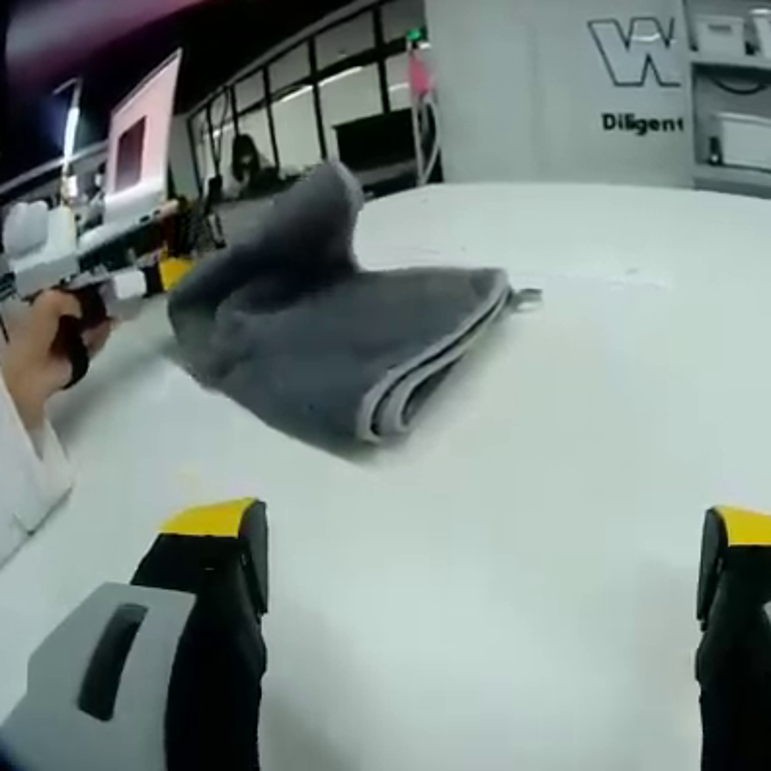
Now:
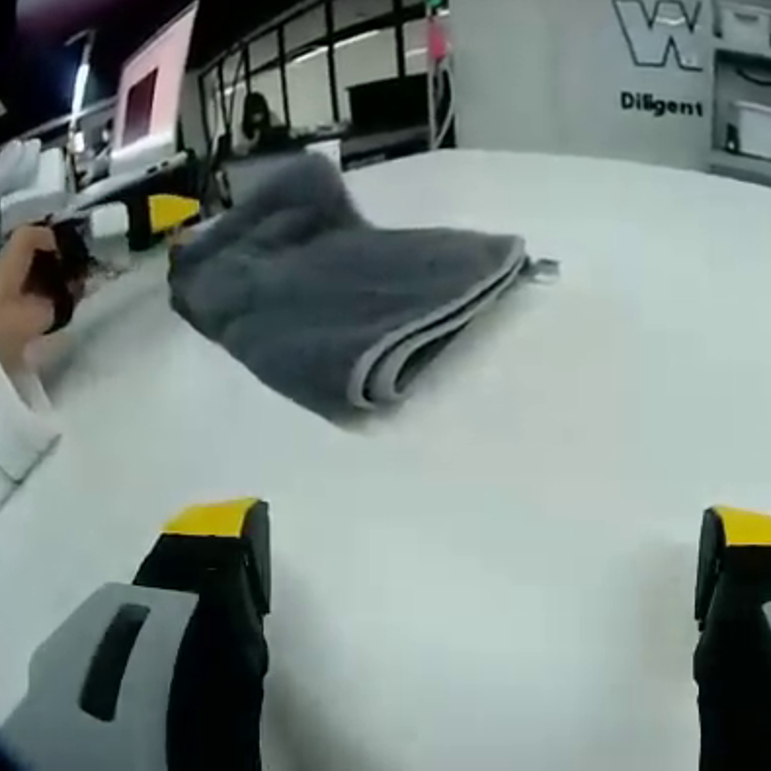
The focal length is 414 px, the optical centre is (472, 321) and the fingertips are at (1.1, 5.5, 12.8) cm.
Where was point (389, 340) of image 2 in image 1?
[392, 376]
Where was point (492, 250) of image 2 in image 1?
[478, 283]
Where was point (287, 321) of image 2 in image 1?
[291, 362]
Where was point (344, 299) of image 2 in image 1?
[345, 338]
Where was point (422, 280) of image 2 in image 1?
[417, 315]
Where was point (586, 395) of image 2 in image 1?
[575, 419]
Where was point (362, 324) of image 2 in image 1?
[364, 362]
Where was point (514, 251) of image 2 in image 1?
[498, 283]
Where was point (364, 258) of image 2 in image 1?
[358, 298]
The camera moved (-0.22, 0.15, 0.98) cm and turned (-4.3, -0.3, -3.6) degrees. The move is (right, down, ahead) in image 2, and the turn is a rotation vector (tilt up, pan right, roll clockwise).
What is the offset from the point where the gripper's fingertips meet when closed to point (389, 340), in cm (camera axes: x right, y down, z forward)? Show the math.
In image 1: (392, 376)
Lens distortion: small
Without the rotation = (392, 376) rotated by (4.3, 0.3, 3.6) degrees = (392, 340)
Disparity in x = 392 - 389 = 3 px, too small to triangulate
Depth by eye ≈ 18.9 cm
Right of the camera = (x - centre x) · depth / focal length = (389 - 472) · 18.9 / 414 = -3.8 cm
Down from the camera = (y - centre y) · depth / focal length = (340 - 321) · 18.9 / 414 = 0.9 cm
From the fingertips = (right, down, depth) - fingertips = (-3.8, 0.9, 18.9) - (1.1, 5.5, 12.8) = (-4.9, -4.6, 6.1) cm
Between the fingers? no
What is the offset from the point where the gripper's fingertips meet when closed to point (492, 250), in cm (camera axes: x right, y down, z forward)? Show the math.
In image 1: (478, 283)
Lens distortion: small
Without the rotation = (478, 283) rotated by (4.3, 0.3, 3.6) degrees = (484, 252)
Disparity in x = 484 - 492 = -8 px, too small to triangulate
Depth by eye ≈ 27.9 cm
Right of the camera = (x - centre x) · depth / focal length = (492 - 472) · 27.9 / 414 = 1.3 cm
Down from the camera = (y - centre y) · depth / focal length = (250 - 321) · 27.9 / 414 = -4.8 cm
From the fingertips = (right, down, depth) - fingertips = (1.3, -4.8, 27.9) - (1.1, 5.5, 12.8) = (0.2, -10.3, 15.1) cm
Between the fingers? no
